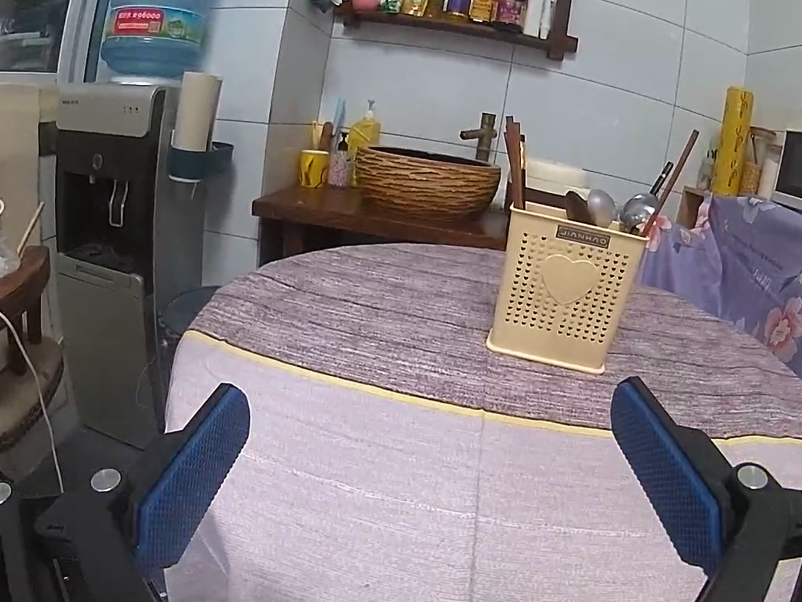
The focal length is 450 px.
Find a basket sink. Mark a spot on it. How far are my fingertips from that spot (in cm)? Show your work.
Where the fingertips would meet: pixel (429, 372), depth ≈ 13.1 cm
Basket sink: pixel (425, 177), depth ≈ 102.4 cm
Forward = object depth - fingertip depth = 102.4 - 13.1 = 89.3 cm
Right of the fingertips ≈ -1.2 cm
Down from the fingertips ≈ -21.3 cm
Straight-line distance = sqrt(forward^2 + right^2 + down^2) = sqrt(89.3^2 + (-1.2)^2 + (-21.3)^2) = 91.8 cm
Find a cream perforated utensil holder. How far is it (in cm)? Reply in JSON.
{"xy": [566, 288], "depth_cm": 43.7}
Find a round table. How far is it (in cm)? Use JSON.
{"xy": [355, 497], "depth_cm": 25.1}
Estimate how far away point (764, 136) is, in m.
1.110
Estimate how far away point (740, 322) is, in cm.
95.3
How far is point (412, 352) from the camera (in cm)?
44.7
